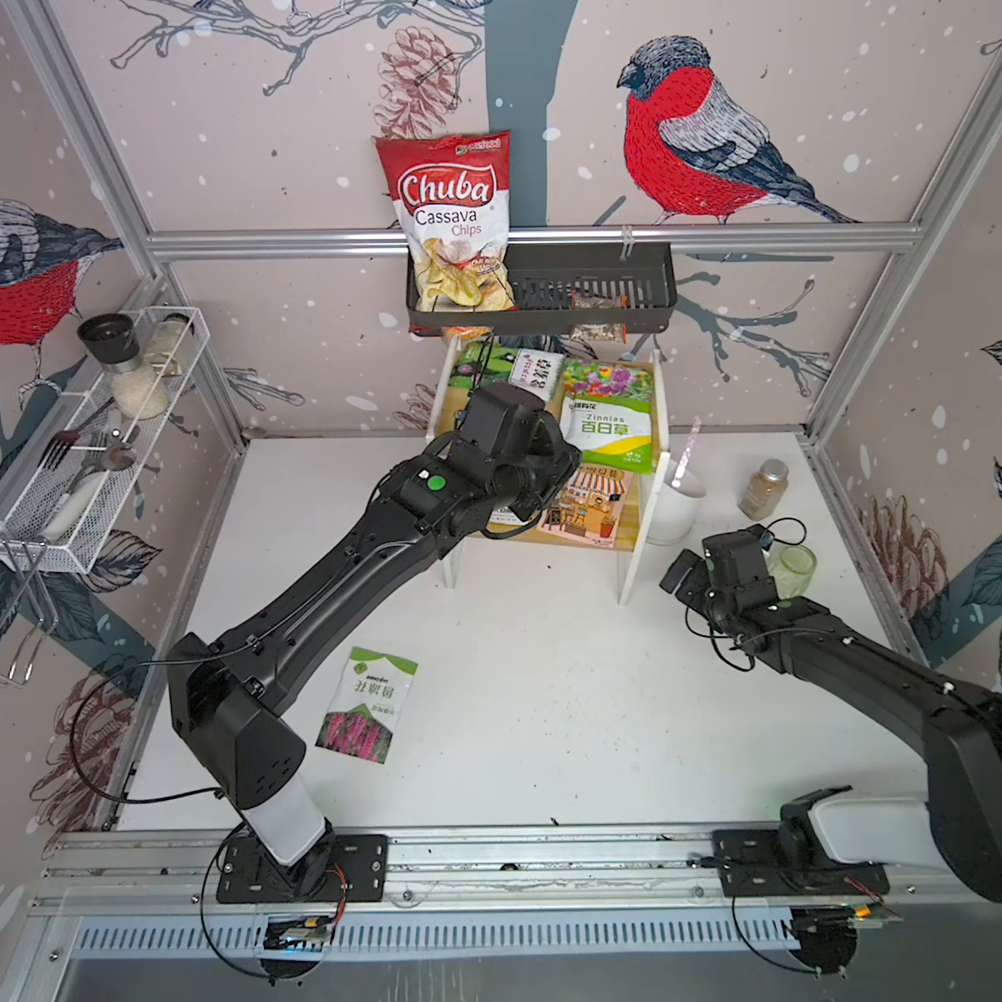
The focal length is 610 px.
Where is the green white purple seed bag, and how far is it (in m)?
(372, 691), 0.888 m
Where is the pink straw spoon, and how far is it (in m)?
(685, 460), 1.034 m
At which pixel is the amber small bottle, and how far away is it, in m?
(759, 497), 1.051 m
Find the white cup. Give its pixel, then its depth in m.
(679, 493), 0.922 m
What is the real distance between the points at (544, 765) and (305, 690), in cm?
47.5
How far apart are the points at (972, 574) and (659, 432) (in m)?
0.542
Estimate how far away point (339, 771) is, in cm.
84.1
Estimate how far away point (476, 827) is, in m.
0.787
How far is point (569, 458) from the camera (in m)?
0.641
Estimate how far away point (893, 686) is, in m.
0.508
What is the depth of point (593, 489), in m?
0.929
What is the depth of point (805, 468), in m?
1.185
